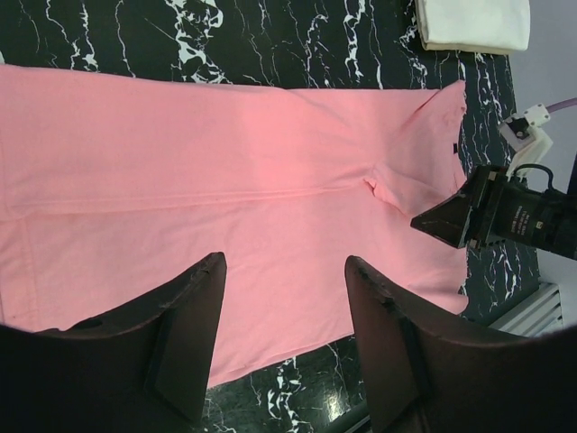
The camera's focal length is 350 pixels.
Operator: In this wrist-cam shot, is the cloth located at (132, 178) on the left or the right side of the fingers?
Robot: left
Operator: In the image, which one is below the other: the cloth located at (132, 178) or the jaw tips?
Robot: the jaw tips
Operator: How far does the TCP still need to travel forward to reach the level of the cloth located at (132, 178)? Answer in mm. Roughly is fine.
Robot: 156
